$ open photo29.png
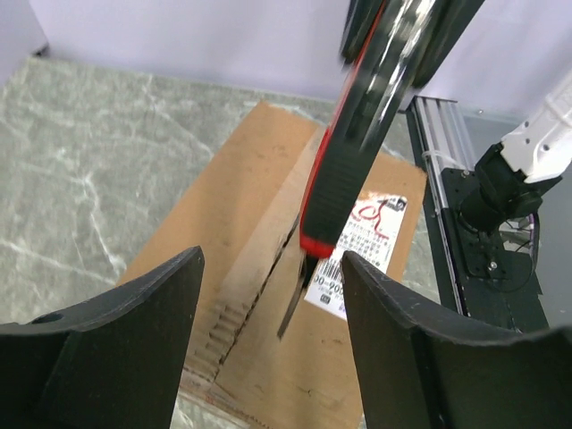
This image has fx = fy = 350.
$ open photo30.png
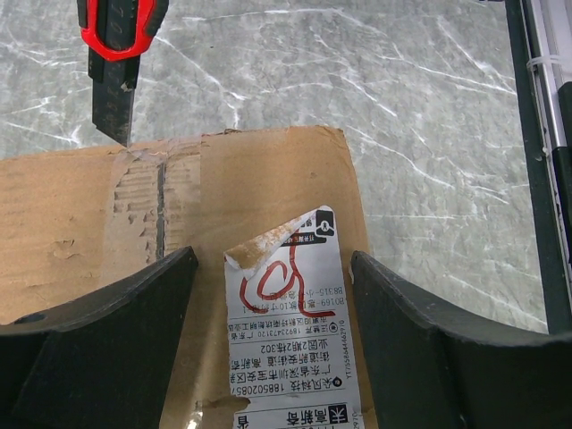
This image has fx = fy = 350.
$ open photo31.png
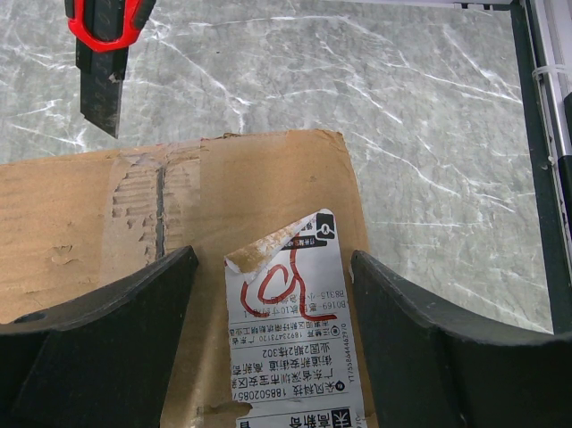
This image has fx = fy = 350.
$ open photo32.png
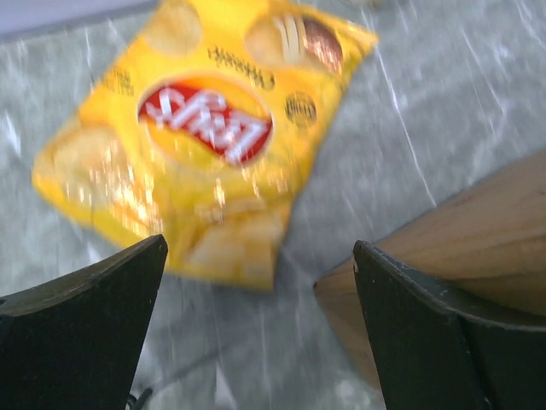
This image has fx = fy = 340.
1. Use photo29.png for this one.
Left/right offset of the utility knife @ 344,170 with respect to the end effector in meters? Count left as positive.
-0.025
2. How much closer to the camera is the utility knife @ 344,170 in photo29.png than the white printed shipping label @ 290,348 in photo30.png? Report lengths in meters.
0.024
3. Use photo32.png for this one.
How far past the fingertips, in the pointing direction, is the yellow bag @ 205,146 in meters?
0.089
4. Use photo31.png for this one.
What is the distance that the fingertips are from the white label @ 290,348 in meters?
0.037
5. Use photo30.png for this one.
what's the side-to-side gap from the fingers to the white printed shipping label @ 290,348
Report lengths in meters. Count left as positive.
-0.009
